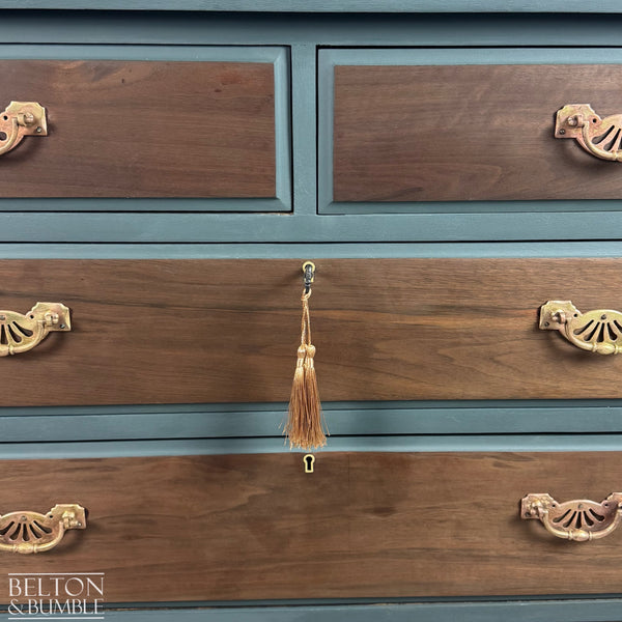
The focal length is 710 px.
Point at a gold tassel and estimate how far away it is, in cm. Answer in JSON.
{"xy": [305, 394], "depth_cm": 56.0}
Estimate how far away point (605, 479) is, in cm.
60.2
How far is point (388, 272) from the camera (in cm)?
57.5
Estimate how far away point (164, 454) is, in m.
0.600
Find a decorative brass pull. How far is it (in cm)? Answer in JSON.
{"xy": [573, 515], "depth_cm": 60.9}
